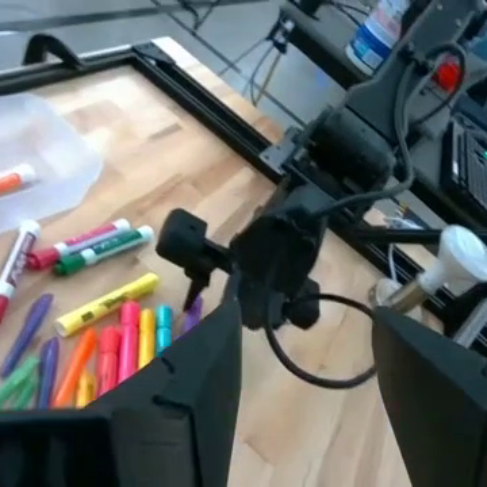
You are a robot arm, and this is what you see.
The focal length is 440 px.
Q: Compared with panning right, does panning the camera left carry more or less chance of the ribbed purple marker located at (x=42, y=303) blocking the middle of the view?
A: More
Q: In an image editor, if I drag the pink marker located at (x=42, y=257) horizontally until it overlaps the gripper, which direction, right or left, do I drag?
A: Right
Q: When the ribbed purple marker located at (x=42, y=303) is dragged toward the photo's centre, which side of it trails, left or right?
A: Left
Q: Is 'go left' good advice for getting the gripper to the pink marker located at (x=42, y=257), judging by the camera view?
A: Yes
